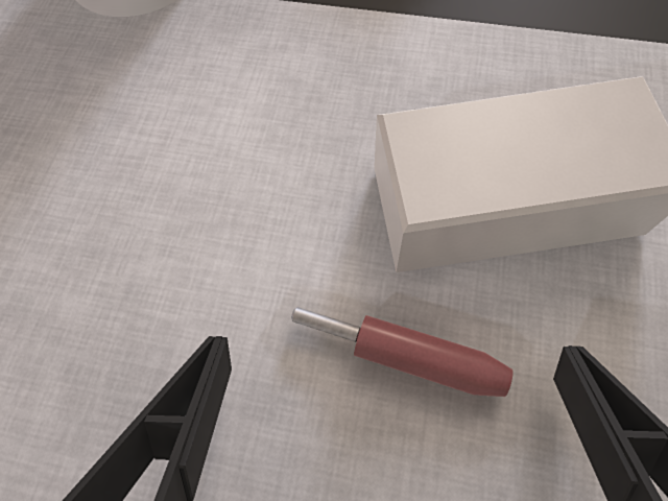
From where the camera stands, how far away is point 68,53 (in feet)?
0.585

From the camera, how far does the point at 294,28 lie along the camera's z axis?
17.8 centimetres

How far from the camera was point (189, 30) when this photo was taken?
0.591ft

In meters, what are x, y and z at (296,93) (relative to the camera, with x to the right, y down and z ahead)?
(-0.012, -0.051, 0.166)

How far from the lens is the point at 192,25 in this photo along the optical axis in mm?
181

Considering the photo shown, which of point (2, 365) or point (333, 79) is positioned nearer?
point (2, 365)

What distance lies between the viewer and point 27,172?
15.8 cm

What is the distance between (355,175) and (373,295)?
38mm

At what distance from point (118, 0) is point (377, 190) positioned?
116 millimetres

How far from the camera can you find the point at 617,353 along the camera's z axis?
0.128 metres

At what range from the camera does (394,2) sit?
184 millimetres

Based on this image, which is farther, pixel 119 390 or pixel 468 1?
pixel 468 1

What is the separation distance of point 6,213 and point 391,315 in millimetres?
119

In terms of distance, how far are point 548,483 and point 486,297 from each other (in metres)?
0.046

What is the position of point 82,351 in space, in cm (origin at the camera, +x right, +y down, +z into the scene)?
(-6.6, 2.7, 13.4)

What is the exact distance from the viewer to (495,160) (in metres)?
0.121
